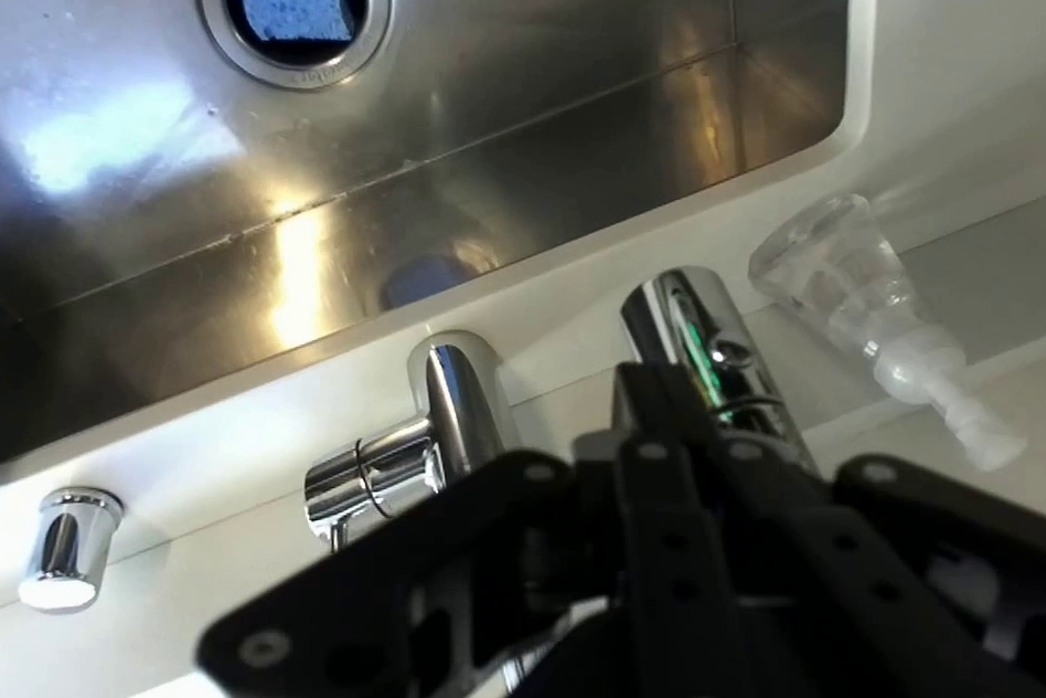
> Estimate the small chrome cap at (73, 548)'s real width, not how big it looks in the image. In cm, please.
4.1 cm
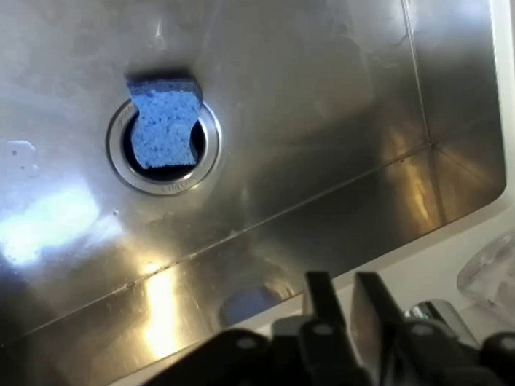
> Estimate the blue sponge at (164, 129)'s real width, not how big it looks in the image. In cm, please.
6.4 cm
